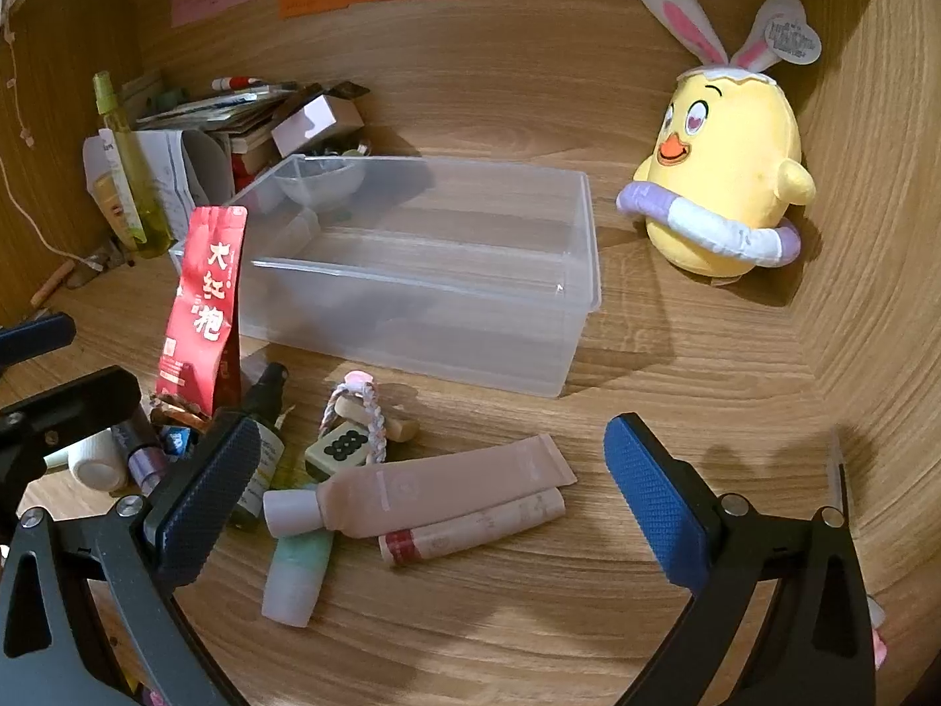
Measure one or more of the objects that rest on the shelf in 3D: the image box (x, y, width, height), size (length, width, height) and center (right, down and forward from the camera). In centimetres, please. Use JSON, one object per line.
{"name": "pink squeeze tube", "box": [263, 434, 313, 104], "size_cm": [14.0, 2.7, 3.1], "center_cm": [-1.9, 6.2, 17.7]}

